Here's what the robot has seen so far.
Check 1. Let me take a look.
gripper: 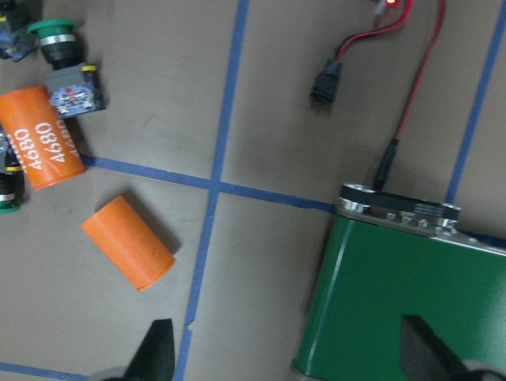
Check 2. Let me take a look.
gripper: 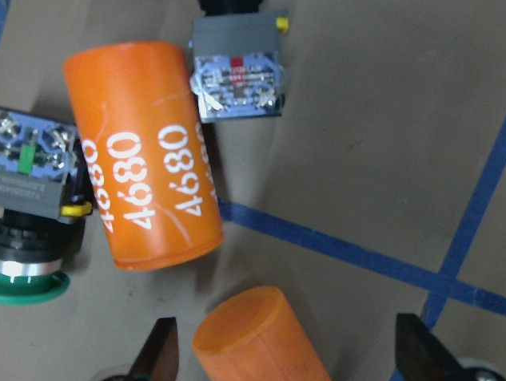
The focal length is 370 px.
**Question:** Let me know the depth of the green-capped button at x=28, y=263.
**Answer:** 142mm.

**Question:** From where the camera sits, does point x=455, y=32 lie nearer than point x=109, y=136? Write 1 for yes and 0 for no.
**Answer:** 0

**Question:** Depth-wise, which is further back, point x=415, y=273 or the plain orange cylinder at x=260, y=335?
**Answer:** Point x=415, y=273.

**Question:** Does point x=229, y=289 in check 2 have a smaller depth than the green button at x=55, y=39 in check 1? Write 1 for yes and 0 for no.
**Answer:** 1

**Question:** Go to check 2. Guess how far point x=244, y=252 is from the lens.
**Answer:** 180mm.

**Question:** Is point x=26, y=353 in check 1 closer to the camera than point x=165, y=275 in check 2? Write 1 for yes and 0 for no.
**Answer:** 0

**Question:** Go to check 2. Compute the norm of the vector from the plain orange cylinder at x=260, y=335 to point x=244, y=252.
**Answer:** 45mm.

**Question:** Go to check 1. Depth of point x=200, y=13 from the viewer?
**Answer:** 322mm.

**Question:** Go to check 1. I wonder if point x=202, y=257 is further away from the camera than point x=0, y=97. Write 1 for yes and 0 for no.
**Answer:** 1

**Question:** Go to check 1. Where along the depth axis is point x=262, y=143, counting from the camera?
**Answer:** 350mm.

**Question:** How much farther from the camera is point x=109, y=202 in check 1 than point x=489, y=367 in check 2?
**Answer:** 160mm.

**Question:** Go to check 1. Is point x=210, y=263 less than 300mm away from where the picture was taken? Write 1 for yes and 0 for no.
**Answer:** 0

